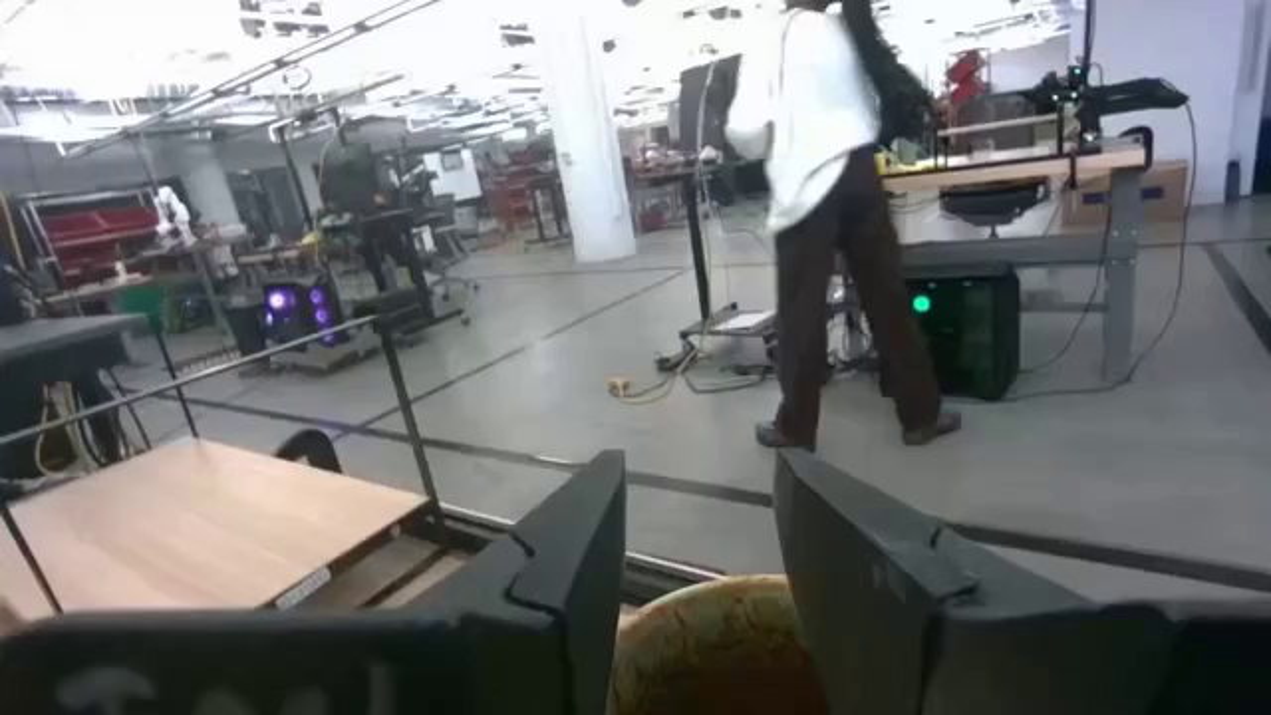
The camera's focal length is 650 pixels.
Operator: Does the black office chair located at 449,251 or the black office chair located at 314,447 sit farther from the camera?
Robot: the black office chair located at 449,251
